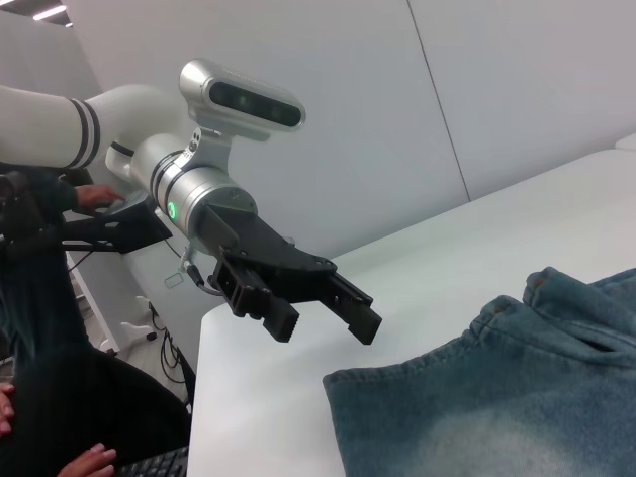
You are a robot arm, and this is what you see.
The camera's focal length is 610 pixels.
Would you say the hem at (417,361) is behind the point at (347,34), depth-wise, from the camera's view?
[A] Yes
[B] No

[B]

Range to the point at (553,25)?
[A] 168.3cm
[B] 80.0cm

[B]

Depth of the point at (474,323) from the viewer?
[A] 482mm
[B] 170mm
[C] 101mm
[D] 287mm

[A]

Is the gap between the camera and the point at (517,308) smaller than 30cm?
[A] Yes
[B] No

[B]

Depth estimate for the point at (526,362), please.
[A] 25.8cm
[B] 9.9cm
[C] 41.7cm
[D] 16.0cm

[C]

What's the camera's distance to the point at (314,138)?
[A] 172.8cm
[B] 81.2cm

[B]

